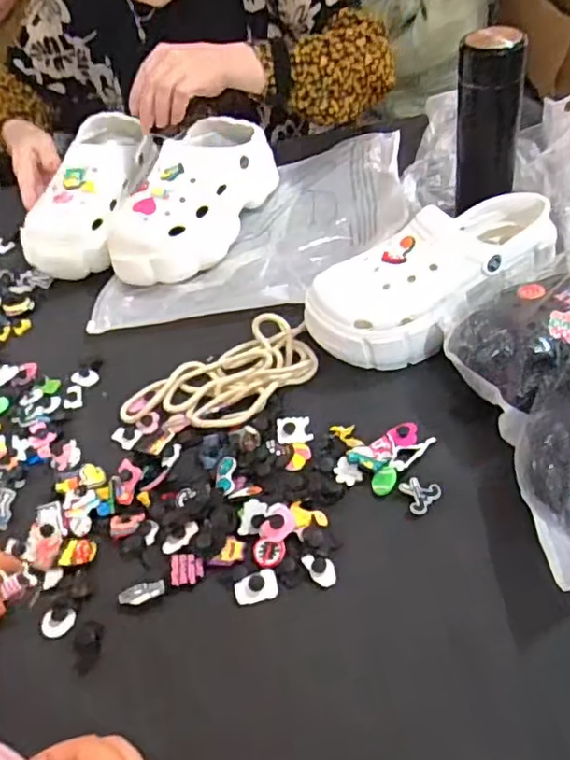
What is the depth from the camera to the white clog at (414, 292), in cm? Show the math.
Edge pixels: (321, 347), (550, 201)
Real size parallel to the image plane ≈ 25.1 cm
Size in pixels = √((550 - 321)² + (347 - 201)²) = 272 px
Focal length ≈ 600 px
Depth = focal length · real size / size in pixels = 600 · 25.1 / 272 = 55.4 cm
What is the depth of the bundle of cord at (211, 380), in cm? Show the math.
Edge pixels: (122, 421), (285, 318)
Real size parallel to the image plane ≈ 18.4 cm
Size in pixels = √((285 - 122)² + (421 - 318)²) = 193 px
Depth = focal length · real size / size in pixels = 600 · 18.4 / 193 = 57.2 cm
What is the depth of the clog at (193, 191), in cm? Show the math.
Edge pixels: (250, 122), (129, 285)
Real size parallel to the image plane ≈ 24.6 cm
Size in pixels = √((250 - 129)² + (285 - 122)²) = 203 px
Depth = focal length · real size / size in pixels = 600 · 24.6 / 203 = 72.7 cm
